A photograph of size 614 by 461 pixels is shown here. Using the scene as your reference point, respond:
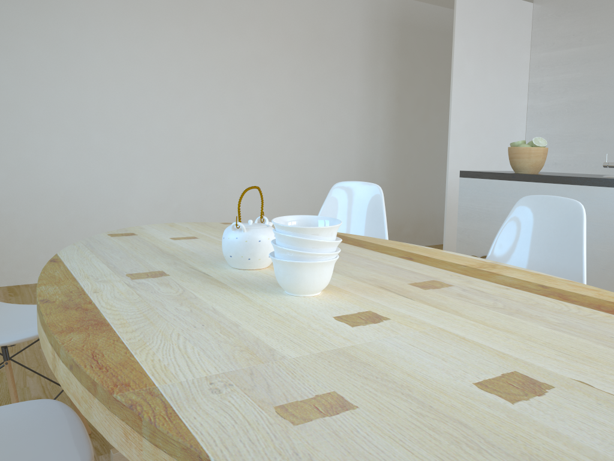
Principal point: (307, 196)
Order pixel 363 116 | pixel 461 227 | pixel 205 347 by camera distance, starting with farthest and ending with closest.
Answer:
1. pixel 363 116
2. pixel 461 227
3. pixel 205 347

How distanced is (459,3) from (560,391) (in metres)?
4.05

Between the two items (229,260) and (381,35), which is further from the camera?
(381,35)

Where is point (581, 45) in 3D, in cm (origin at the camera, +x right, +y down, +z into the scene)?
(224, -124, 433)

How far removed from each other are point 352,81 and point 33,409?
4.68m

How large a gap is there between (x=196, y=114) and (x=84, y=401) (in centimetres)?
401

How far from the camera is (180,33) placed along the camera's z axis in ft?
14.5

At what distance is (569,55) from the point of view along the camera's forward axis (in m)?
4.42

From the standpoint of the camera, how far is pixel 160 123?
14.4 ft

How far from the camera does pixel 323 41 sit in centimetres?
517

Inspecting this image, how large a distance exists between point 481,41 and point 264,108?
1961 millimetres

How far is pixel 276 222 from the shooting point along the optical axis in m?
1.10

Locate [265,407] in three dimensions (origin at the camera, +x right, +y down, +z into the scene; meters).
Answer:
(-0.05, 0.25, 0.63)

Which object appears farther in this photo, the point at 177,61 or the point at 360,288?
the point at 177,61

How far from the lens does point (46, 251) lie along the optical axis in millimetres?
4023

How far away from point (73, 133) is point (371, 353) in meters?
3.82

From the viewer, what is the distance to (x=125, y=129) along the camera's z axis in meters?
4.25

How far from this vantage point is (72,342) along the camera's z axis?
0.82 metres

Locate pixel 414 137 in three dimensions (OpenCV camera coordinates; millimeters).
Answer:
(1188, -663, 5892)

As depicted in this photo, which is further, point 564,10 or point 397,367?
point 564,10

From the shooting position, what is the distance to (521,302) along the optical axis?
1.12 meters

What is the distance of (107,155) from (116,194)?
32 centimetres

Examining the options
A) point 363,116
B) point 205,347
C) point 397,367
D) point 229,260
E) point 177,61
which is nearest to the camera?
point 397,367
